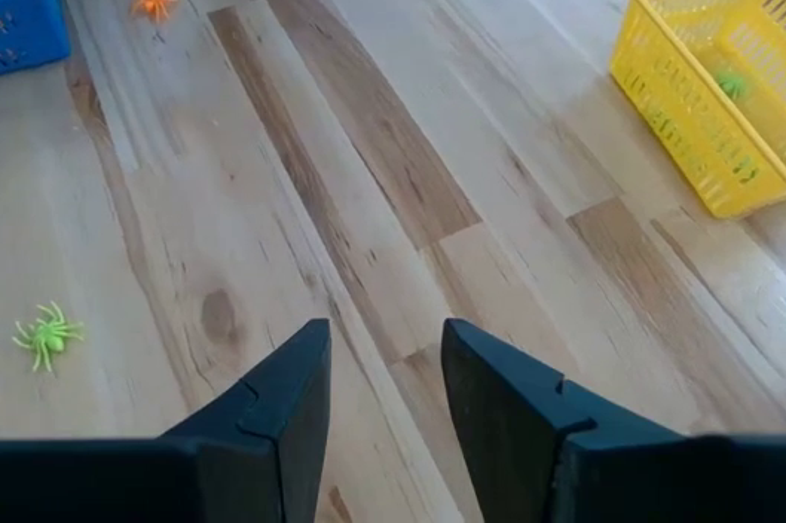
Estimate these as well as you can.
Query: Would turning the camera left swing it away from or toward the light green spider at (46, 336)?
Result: toward
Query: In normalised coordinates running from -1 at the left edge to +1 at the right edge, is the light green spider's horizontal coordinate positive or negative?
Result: negative
